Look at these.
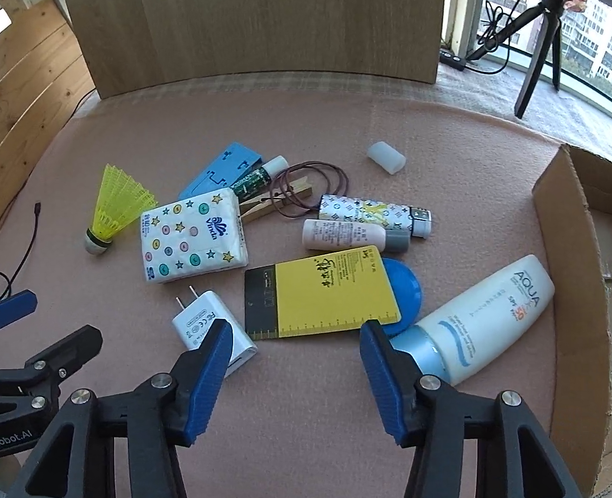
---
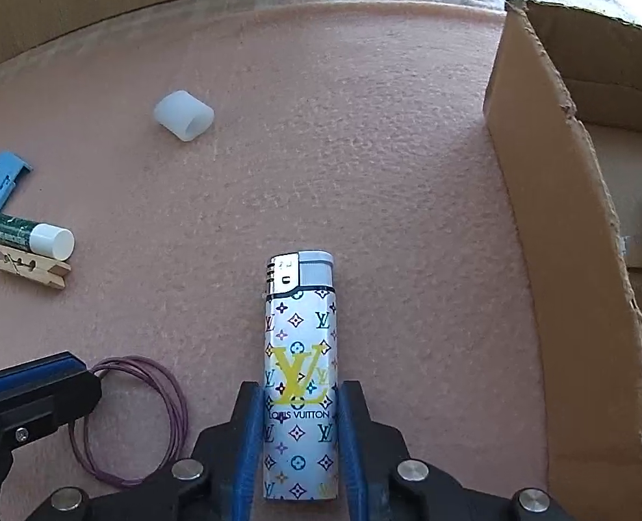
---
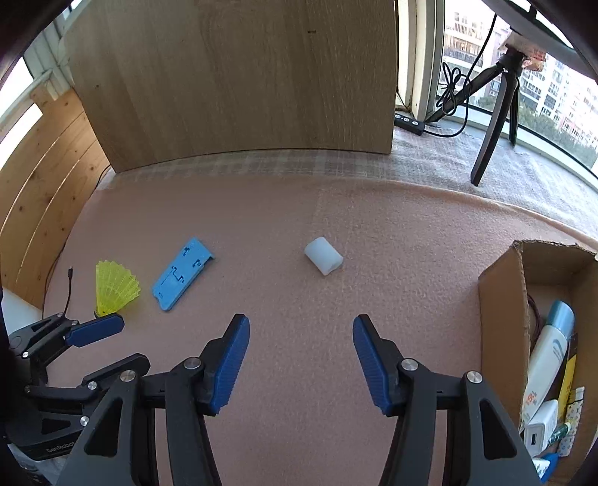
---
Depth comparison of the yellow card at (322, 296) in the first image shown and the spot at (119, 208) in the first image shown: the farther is the spot at (119, 208) in the first image shown.
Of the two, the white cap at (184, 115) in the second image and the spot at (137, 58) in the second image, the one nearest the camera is the white cap at (184, 115) in the second image.
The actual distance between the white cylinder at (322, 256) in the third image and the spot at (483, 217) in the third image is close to 7.2 in.
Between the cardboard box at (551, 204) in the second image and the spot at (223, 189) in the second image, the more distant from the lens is the spot at (223, 189) in the second image.
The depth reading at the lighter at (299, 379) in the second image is 4.5 in.
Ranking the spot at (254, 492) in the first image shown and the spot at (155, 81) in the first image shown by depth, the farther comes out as the spot at (155, 81) in the first image shown.
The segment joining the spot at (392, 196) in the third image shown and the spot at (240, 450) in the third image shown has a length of 10.8 in.
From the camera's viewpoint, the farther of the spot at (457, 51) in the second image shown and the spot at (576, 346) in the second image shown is the spot at (457, 51) in the second image shown.
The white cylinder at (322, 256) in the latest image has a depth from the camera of 7.4 in.
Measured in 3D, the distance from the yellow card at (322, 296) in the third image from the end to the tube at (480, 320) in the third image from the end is 3.9 in.
